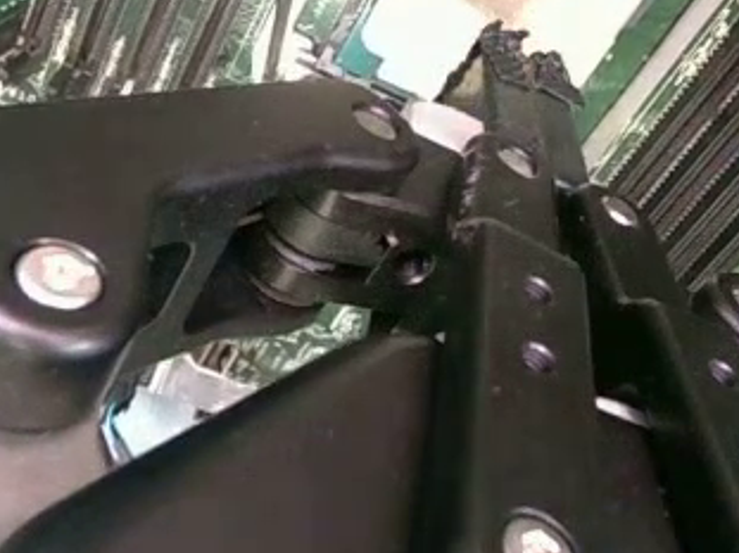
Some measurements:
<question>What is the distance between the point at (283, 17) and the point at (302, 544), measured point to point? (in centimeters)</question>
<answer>13.5 cm</answer>
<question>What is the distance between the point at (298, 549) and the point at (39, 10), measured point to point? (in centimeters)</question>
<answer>14.6 cm</answer>
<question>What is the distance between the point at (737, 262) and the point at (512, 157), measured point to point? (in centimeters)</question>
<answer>11.2 cm</answer>
